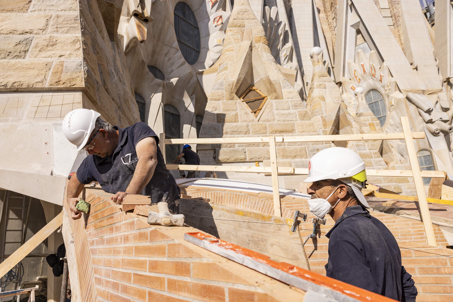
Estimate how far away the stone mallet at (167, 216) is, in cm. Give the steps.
Endpoints: (148, 212), (184, 217)
Real size ≈ 17.1 cm
Apparent size = √((184 − 148)² + (217 − 212)²) = 36 px
Focal length ≈ 310 px
Depth = focal length × real size / apparent size = 310 × 17.1 / 36 = 147.2 cm
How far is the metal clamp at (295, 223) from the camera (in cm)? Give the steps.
Endpoints: (298, 210), (294, 231)
Real size ≈ 19.6 cm
Apparent size = √((298 − 294)² + (231 − 210)²) = 21 px
Depth = focal length × real size / apparent size = 310 × 19.6 / 21 = 289.3 cm
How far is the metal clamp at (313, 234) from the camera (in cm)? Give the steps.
Endpoints: (315, 217), (303, 246)
Real size ≈ 26.8 cm
Apparent size = √((315 − 303)² + (246 − 217)²) = 31 px
Depth = focal length × real size / apparent size = 310 × 26.8 / 31 = 268.0 cm
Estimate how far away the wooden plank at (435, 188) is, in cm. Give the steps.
Endpoints: (438, 177), (433, 198)
Real size ≈ 38.2 cm
Apparent size = √((438 − 433)² + (198 − 177)²) = 22 px
Depth = focal length × real size / apparent size = 310 × 38.2 / 22 = 538.3 cm
